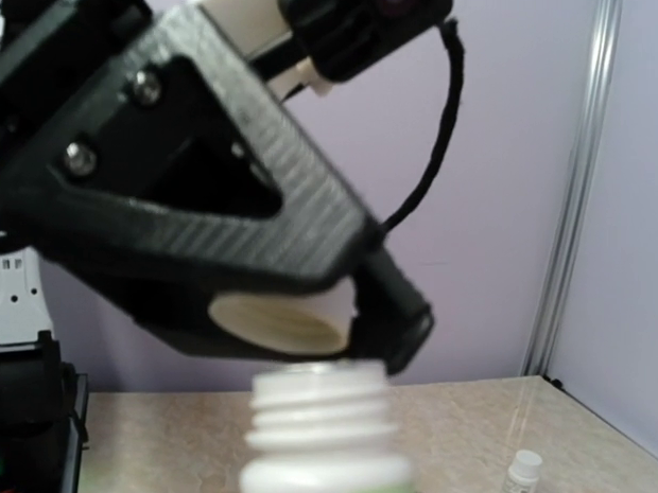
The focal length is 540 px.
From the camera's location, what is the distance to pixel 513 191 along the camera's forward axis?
82.8cm

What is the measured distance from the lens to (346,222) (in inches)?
3.18

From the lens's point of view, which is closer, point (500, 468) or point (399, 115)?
point (500, 468)

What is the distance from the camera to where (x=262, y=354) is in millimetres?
116

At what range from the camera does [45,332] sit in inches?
16.15

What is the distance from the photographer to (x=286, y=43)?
0.150 m

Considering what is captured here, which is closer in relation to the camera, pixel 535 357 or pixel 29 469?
pixel 29 469

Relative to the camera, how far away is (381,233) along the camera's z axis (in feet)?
0.267

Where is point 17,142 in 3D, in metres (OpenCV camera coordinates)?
(-0.072, -0.024, 0.113)

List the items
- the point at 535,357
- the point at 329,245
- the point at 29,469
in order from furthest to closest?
the point at 535,357 → the point at 29,469 → the point at 329,245

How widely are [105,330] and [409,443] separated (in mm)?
405

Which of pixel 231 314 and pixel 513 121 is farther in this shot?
pixel 513 121

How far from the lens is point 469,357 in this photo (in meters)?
0.889

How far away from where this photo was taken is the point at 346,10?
0.145 meters

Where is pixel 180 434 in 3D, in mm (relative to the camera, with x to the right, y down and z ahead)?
(-167, 212, 583)

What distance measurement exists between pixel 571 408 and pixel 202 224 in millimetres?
821

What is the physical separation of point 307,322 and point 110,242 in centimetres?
3.7

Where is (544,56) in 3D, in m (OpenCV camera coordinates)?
(0.336, -0.295, 0.784)

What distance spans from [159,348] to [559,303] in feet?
2.153

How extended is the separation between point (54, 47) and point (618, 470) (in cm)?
73.6

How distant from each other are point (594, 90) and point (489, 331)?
436mm

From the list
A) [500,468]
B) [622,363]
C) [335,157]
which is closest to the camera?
[500,468]

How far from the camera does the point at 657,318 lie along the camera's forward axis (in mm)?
706
